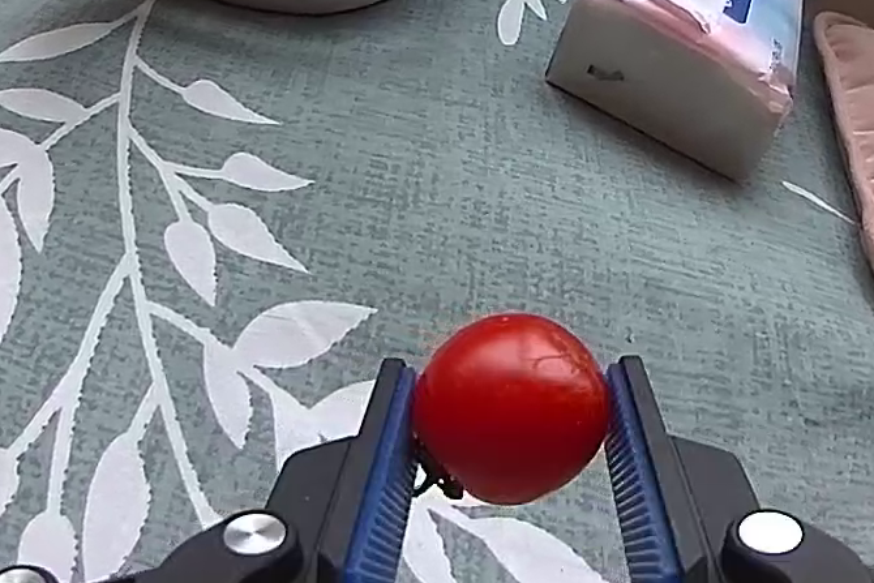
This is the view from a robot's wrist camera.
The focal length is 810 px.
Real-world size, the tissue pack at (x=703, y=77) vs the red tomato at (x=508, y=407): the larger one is the tissue pack.
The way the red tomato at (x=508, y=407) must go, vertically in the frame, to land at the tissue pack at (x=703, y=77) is up.
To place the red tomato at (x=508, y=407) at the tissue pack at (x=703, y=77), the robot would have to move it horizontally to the right in the image.
